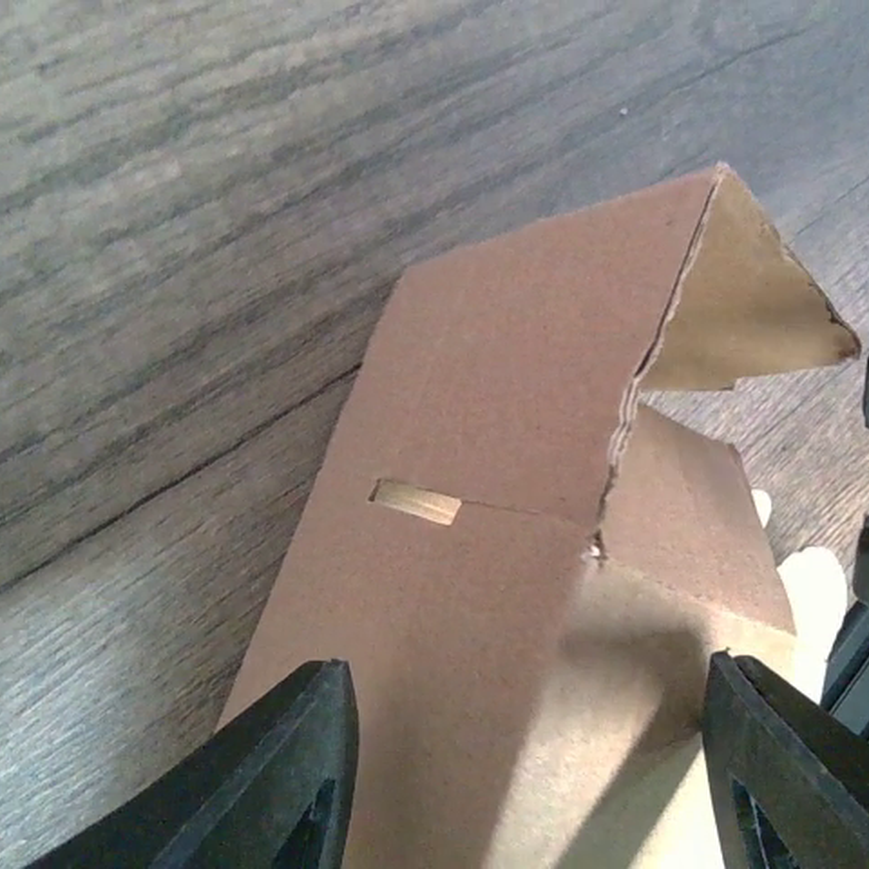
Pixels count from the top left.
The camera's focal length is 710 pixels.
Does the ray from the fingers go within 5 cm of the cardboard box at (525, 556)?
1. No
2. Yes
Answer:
2. Yes
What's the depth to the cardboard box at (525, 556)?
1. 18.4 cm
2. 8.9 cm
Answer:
2. 8.9 cm
